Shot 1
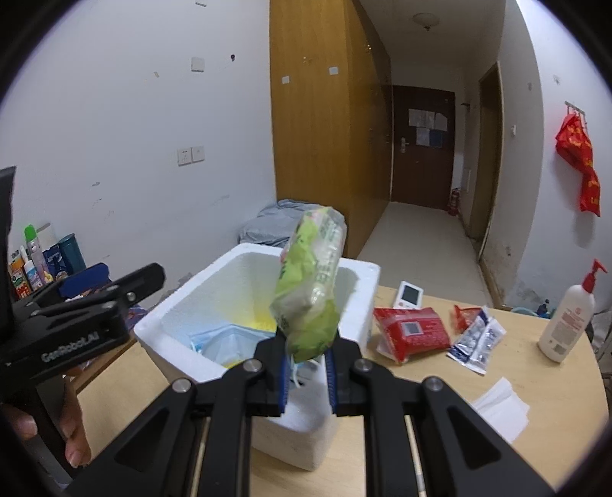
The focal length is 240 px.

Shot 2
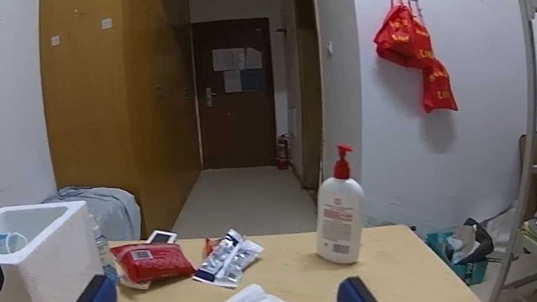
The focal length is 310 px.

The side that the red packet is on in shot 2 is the left.
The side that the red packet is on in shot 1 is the right.
